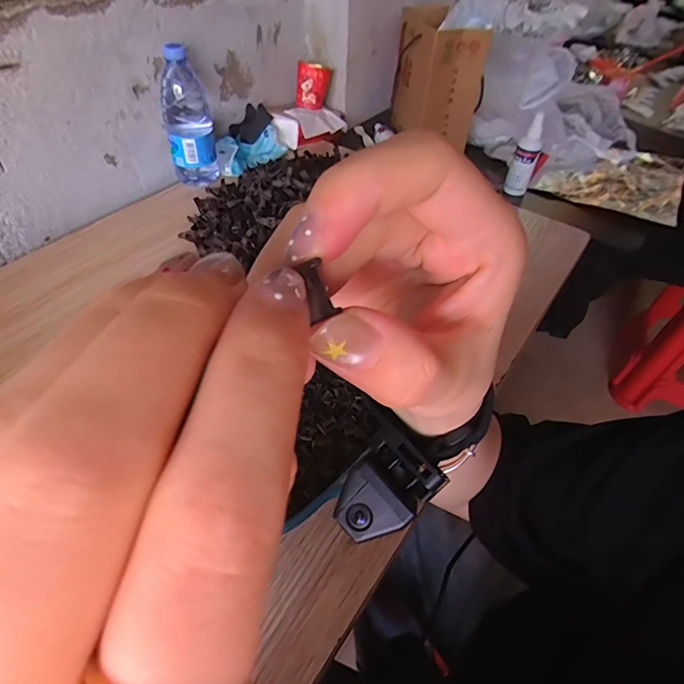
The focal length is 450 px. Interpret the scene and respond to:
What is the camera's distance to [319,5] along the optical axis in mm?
833

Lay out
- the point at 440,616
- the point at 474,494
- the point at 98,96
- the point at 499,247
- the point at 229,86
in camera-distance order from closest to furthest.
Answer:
1. the point at 499,247
2. the point at 474,494
3. the point at 440,616
4. the point at 98,96
5. the point at 229,86

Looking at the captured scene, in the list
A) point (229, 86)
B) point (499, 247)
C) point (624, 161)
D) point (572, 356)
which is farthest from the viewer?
point (572, 356)

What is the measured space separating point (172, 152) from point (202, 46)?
175 millimetres

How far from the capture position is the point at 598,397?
1.438 m

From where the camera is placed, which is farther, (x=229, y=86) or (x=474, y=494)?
(x=229, y=86)

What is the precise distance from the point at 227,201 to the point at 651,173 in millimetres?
808

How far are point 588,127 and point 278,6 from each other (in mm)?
670

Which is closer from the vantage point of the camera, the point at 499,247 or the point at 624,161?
the point at 499,247

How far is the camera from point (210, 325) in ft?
0.221

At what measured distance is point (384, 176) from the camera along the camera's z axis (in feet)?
0.291

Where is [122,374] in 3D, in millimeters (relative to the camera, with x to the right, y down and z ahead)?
(-27, 4, 55)

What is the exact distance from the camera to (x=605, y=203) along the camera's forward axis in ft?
2.543

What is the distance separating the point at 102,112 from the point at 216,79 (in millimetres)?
218

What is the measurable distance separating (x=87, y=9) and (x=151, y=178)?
227mm

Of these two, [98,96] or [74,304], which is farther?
[98,96]

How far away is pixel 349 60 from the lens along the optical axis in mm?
859

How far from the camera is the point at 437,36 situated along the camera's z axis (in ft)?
2.350

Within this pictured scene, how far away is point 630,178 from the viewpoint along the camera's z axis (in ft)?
2.801

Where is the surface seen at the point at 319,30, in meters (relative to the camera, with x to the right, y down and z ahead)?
(-0.043, -0.595, 0.860)

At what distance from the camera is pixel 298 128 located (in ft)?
2.701

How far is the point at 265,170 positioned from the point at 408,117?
35.0 cm

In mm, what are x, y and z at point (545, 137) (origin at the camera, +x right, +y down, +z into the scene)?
(385, -386, 850)
